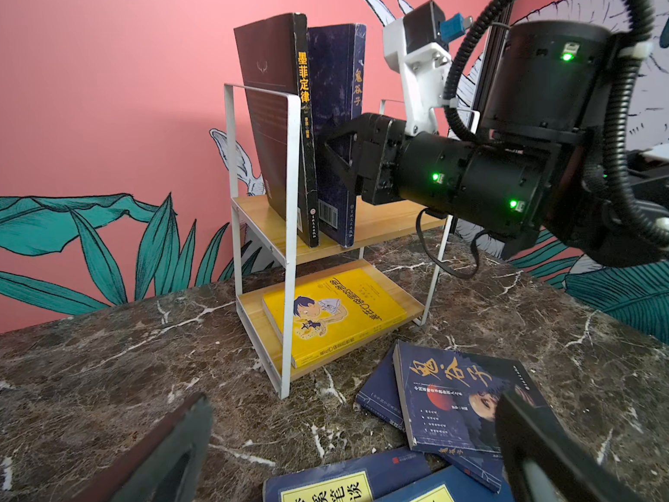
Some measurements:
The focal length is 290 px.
Estimate the distance between the camera and the purple-blue paperback at pixel <334, 124>. (in millimeters) Reply in plain English.
Answer:
The purple-blue paperback at pixel <334, 124> lies at roughly 291 mm from the camera.
Point <331, 367> closer than 700 mm to the lens? (Y/N)
Answer:
Y
Can you tell me whether point <598, 288> or point <128, 368> is closer to the camera? Reply in plain English.
Answer:
Of point <128, 368> and point <598, 288>, the one nearer the lens is point <128, 368>.
